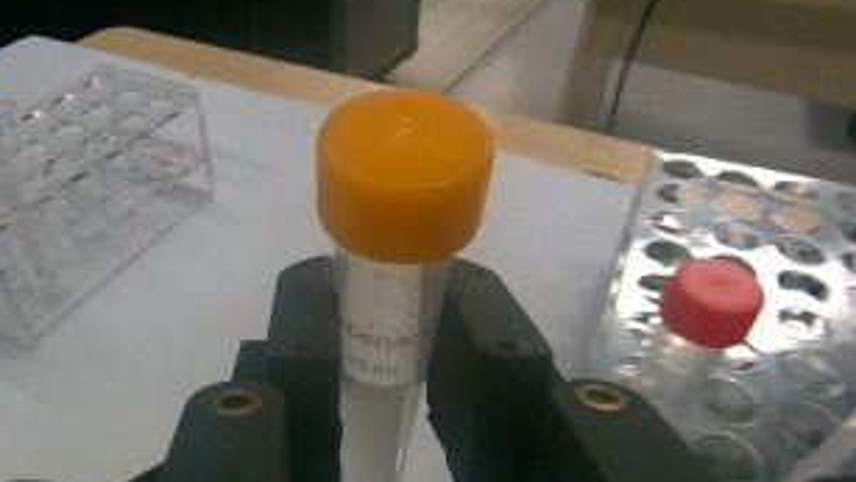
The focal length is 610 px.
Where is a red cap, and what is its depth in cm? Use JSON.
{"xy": [712, 299], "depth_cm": 13.4}
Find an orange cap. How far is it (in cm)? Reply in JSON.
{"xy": [402, 143], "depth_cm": 6.4}
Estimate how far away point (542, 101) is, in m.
1.970
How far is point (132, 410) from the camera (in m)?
0.278
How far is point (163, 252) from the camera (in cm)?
35.9
